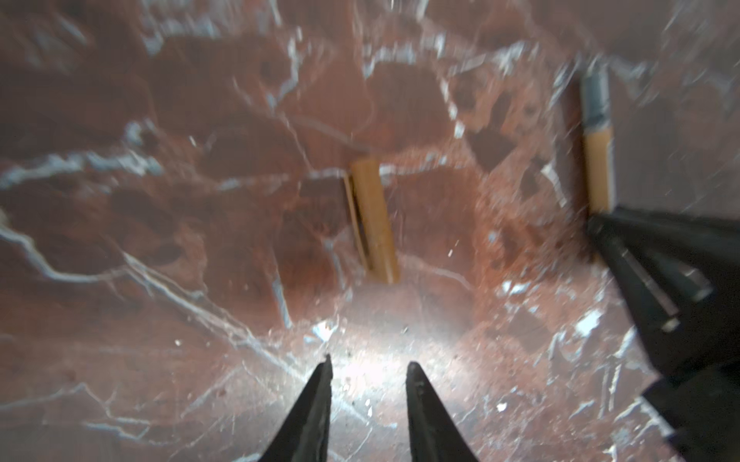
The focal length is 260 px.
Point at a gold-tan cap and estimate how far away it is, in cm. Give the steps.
Location: (374, 220)
Opposite edges: (358, 159), (382, 282)
Span in the image = √((382 − 358)² + (282 − 159)²) = 125 px
True span ≈ 5.8 cm
Distance from the camera = focal length × true span ÷ span in the image = 260 × 5.8 ÷ 125 = 12.1 cm
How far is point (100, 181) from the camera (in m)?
0.107
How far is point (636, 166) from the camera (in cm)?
16.9
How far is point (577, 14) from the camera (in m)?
0.148
